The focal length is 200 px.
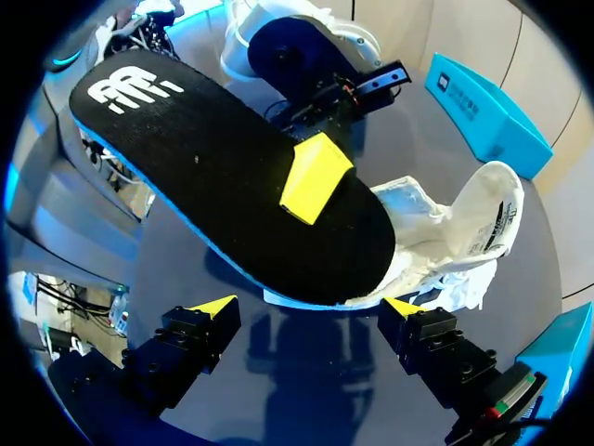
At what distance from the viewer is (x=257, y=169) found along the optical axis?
7.9 cm

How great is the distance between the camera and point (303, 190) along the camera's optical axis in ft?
0.29

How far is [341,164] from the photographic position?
0.304ft

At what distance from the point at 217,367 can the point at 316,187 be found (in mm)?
224

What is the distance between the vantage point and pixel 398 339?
0.263 feet

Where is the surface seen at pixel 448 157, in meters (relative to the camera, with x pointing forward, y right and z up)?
(0.288, 0.267, 0.137)

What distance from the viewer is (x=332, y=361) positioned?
170 mm

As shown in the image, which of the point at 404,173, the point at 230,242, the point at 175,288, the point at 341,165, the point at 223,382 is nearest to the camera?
the point at 230,242

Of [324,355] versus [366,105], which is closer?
[366,105]

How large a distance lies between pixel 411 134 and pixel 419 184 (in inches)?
5.16

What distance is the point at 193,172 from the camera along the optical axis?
61mm

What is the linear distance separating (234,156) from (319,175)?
0.04 m

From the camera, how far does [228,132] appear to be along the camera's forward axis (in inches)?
2.77

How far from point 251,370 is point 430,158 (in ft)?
1.36

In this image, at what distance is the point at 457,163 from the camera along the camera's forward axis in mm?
282

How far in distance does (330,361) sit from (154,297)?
0.24m

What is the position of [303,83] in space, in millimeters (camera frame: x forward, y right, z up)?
(121, -5, 112)

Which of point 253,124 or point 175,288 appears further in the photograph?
point 175,288

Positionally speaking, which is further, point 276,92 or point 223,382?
point 276,92

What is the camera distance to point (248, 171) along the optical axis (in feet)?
0.25

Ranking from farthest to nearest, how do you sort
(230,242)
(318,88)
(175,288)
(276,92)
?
(276,92) → (175,288) → (318,88) → (230,242)

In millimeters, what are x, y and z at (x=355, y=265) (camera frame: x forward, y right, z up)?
(109, 26, -21)

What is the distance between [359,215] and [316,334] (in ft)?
0.47
